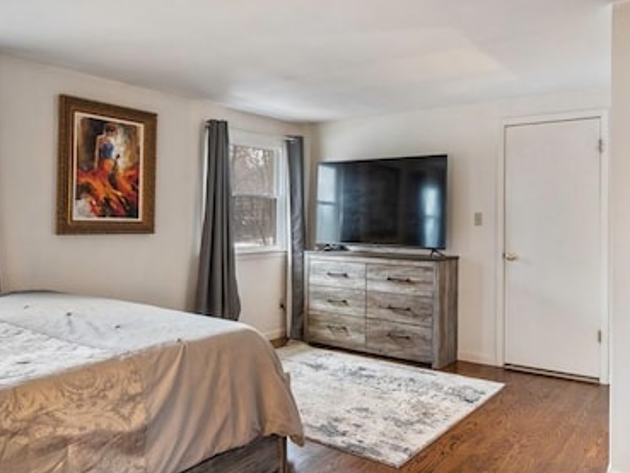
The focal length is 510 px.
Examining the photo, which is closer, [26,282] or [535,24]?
[535,24]

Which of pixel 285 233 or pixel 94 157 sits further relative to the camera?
pixel 285 233

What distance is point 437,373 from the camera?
3847 mm

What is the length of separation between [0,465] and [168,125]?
3084 millimetres

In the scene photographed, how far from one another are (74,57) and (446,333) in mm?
3251

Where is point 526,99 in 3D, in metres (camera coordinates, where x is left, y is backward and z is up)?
(-1.67, -3.81, 1.08)

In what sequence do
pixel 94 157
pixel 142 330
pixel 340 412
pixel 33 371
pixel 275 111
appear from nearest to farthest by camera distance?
1. pixel 33 371
2. pixel 142 330
3. pixel 340 412
4. pixel 94 157
5. pixel 275 111

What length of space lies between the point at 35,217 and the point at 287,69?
1840mm

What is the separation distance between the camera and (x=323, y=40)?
2.74 metres

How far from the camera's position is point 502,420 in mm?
2921

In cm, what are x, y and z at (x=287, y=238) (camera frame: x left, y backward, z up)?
(24, -510, -1)

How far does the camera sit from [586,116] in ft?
11.6

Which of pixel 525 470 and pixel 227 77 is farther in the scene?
pixel 227 77

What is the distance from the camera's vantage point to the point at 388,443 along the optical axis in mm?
2662

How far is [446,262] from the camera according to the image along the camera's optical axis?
408 centimetres

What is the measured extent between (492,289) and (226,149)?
2497 millimetres

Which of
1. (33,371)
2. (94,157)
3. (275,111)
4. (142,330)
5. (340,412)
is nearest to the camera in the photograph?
(33,371)

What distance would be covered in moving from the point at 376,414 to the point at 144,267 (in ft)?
6.80

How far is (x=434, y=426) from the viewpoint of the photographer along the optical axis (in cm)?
285

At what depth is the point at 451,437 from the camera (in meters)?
2.71

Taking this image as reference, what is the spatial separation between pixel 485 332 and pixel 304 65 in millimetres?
2536

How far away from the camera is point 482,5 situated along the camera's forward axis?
7.17 feet

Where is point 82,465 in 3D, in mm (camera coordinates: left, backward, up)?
(651, -1580, -652)
